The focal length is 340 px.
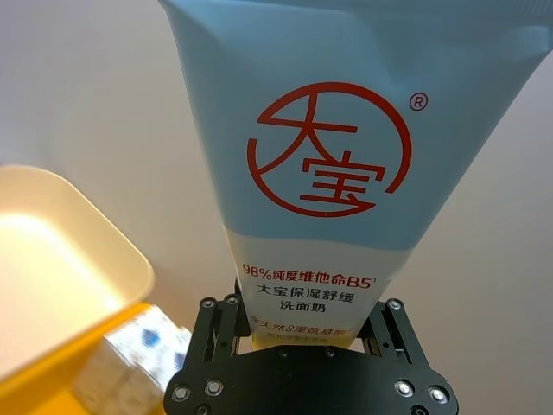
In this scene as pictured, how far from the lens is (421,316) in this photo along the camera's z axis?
0.285 m

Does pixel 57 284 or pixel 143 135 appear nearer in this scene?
pixel 143 135

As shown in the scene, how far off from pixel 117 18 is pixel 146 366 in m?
0.358

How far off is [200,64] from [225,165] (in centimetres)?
2.5

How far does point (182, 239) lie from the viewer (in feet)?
1.270

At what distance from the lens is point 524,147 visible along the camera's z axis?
0.234 metres

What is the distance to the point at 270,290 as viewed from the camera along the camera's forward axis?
11.5cm

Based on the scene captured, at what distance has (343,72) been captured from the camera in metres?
0.067

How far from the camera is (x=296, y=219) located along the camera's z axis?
94 mm

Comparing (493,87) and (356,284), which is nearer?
(493,87)

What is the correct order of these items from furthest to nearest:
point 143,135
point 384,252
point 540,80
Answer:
point 143,135 > point 540,80 > point 384,252

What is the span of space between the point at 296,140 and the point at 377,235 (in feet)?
0.125

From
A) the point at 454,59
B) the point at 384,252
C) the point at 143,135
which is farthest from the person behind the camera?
the point at 143,135

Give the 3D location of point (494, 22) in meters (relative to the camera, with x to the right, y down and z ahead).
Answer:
(0.040, -0.034, 0.062)

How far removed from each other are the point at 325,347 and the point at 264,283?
0.112 feet

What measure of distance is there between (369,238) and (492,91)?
0.153 ft

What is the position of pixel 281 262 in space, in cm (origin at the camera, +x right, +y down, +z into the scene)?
(0.1, 1.7, 10.6)

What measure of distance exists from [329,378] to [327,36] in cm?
10.1

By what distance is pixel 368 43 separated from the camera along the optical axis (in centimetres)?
6.4

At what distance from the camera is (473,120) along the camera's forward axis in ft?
0.239

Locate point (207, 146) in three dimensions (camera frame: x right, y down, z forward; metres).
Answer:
(-0.018, -0.015, 0.086)

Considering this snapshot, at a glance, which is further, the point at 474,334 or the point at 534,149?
the point at 474,334

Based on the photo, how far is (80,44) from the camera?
40.2 cm
